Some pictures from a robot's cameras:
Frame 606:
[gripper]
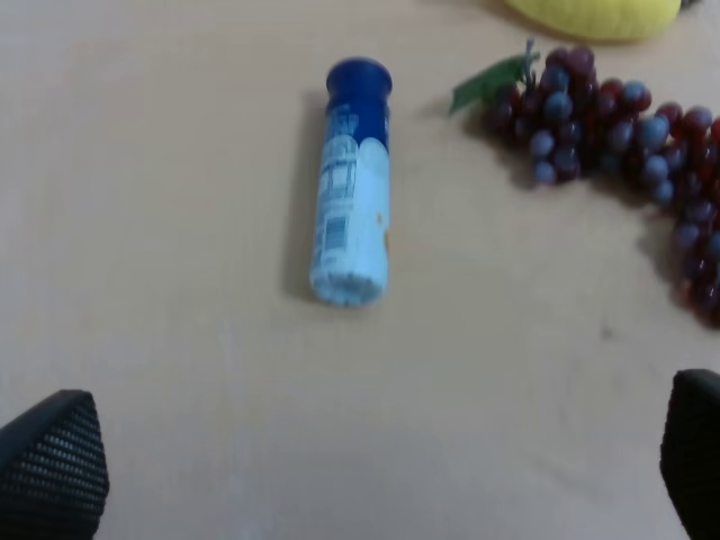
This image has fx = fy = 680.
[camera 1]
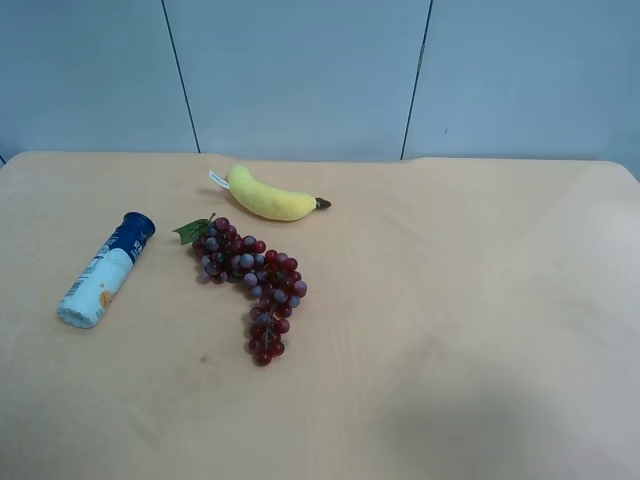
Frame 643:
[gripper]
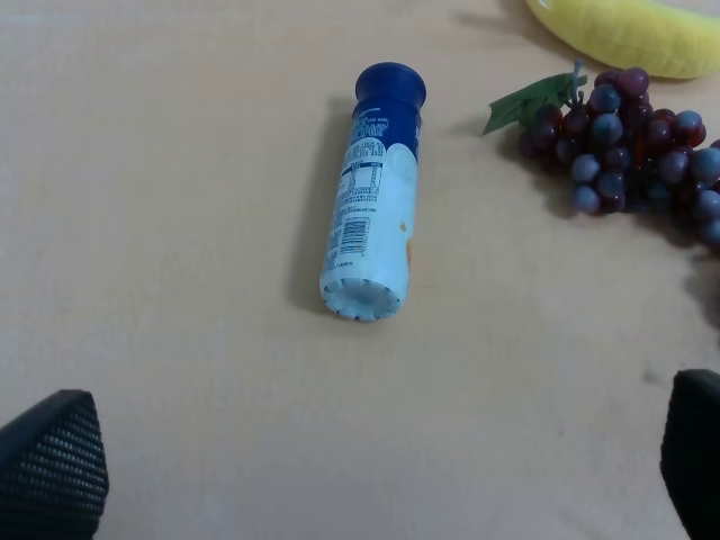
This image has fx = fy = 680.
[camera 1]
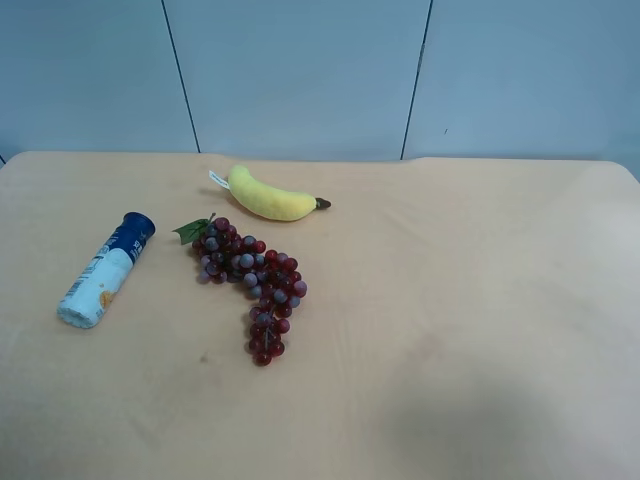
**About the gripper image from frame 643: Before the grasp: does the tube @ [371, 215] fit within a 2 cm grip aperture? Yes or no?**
No.

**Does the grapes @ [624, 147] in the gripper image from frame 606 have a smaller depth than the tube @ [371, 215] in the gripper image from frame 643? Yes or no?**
No.

